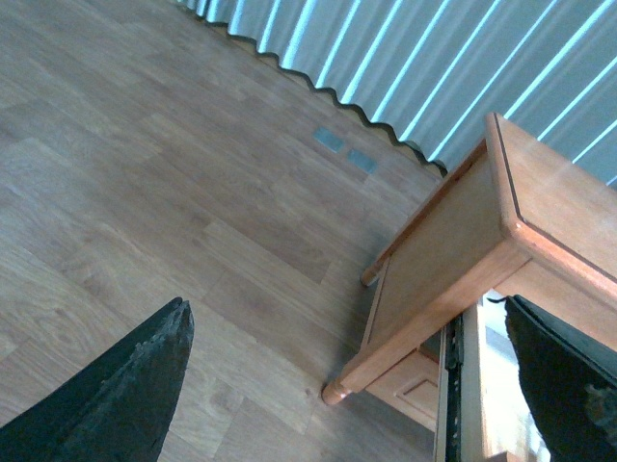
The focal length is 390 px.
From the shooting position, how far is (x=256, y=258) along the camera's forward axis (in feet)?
3.003

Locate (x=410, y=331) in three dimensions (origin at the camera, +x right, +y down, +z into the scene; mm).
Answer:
(143, 134, 539)

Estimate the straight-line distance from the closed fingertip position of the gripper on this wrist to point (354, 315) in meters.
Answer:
0.854

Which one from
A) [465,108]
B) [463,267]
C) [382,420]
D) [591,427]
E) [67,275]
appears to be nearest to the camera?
[591,427]

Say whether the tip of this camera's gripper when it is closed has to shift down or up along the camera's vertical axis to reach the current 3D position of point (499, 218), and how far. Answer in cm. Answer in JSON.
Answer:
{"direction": "up", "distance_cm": 3.8}

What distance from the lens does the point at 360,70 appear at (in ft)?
5.500

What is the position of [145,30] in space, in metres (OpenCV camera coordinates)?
(-0.614, -0.778, 1.434)

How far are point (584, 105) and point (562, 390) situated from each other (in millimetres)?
1733

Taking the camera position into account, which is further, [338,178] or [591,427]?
[338,178]

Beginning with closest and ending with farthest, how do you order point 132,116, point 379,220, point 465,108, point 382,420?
point 382,420
point 132,116
point 379,220
point 465,108

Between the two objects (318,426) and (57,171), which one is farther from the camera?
(57,171)

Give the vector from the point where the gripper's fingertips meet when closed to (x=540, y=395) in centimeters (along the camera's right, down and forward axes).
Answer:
(4.2, 1.8, -1.5)

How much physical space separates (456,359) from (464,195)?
12.24 inches

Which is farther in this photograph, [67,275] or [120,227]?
[120,227]

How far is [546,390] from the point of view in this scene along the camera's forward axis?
3.32 inches

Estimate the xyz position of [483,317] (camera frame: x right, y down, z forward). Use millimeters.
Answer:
(218, 100, 475)

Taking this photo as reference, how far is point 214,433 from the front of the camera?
0.611 meters

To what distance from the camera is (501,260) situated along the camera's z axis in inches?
16.92

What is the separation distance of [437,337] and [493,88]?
1.372 metres

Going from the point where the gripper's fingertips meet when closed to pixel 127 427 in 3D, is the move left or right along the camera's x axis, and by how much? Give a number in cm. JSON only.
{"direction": "left", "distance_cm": 4.4}

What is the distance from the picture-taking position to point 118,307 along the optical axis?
0.680m

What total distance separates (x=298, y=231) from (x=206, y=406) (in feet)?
1.752

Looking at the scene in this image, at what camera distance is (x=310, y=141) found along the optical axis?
1.443m

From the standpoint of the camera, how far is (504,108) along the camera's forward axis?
1.553 m

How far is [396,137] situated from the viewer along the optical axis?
71.59 inches

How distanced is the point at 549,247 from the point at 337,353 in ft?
1.739

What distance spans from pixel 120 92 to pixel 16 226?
57.3 centimetres
